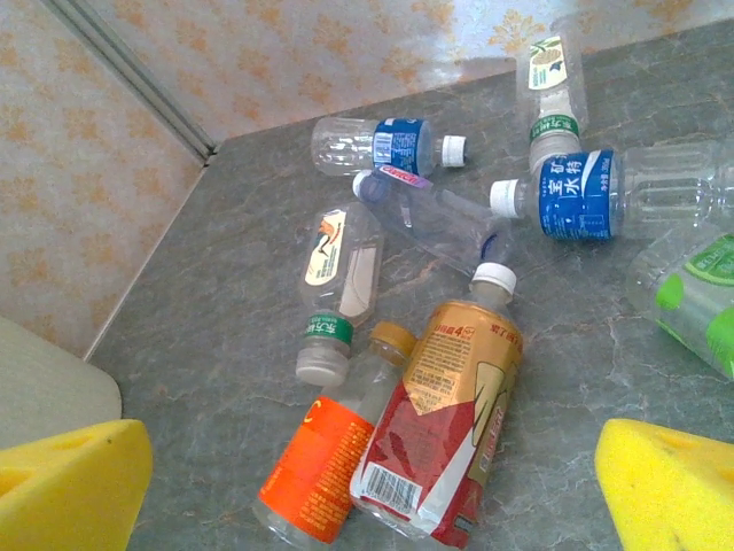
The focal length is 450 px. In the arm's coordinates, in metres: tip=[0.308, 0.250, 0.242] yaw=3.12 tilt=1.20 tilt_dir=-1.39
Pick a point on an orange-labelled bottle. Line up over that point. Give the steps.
Orange-labelled bottle: pixel (321, 464)
Spot straight below the gripper: below the image
Offset right in the image ≈ -0.122 m
Offset up in the image ≈ 0.055 m
Image right, in the arm's axes = (cos(yaw), sin(yaw)) = (cos(3.12), sin(3.12)) = (-1.000, 0.022)
Image up, in the arm's axes = (-sin(yaw), cos(yaw)) = (-0.022, -1.000)
Move = offset right × image right + offset up × image up = -0.122 × (-1.000, 0.022) + 0.055 × (-0.022, -1.000) = (0.121, -0.058) m
New position = tip + move = (0.308, 0.250) + (0.121, -0.058) = (0.429, 0.192) m
Length of the move = √(0.121² + (-0.058)²) = 0.134 m
Lined up to begin with (within 0.02 m)? 0.134 ≥ 0.02, so no
